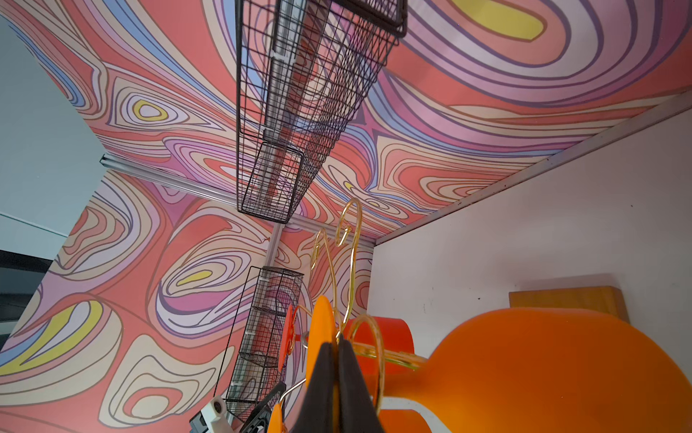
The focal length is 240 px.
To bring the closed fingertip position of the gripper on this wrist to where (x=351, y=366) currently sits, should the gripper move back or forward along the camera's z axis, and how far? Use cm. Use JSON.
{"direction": "back", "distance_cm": 1.8}

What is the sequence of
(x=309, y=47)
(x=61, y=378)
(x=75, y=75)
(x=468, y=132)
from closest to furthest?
(x=309, y=47)
(x=468, y=132)
(x=75, y=75)
(x=61, y=378)

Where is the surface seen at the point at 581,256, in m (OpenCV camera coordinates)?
(0.336, 0.051, 0.324)

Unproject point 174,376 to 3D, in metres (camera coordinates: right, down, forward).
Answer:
(-0.444, 0.427, 0.685)

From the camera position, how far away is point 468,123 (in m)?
0.404

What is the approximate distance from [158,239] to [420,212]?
81.2 cm

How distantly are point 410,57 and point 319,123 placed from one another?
7.66 inches

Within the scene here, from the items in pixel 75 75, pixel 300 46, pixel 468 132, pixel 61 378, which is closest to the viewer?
pixel 300 46

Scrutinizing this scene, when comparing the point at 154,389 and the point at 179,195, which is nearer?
the point at 154,389

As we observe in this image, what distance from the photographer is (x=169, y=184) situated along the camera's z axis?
0.812 meters

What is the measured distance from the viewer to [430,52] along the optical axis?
1.051 ft

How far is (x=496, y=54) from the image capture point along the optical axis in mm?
305

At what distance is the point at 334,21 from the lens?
0.312m

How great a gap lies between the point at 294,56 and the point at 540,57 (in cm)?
30.6

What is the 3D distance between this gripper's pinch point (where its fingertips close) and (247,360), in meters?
0.768

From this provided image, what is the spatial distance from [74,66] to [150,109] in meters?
0.136

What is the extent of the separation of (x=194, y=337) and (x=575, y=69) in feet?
3.195

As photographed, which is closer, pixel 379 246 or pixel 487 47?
pixel 487 47

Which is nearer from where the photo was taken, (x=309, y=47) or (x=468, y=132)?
(x=309, y=47)

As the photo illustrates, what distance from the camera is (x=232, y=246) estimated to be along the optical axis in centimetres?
83.1

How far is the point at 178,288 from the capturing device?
2.455ft

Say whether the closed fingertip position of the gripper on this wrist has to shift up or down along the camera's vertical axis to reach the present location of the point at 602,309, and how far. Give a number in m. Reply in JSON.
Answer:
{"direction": "down", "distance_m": 0.048}

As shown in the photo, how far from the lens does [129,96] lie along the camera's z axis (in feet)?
1.746

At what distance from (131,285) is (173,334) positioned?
0.182m

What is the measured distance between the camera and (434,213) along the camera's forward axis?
2.173 feet

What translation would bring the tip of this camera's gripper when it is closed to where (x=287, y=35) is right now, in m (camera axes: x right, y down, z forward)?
(-0.052, -0.253, 0.196)

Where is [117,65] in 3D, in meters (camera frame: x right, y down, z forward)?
(-0.412, -0.272, 0.465)
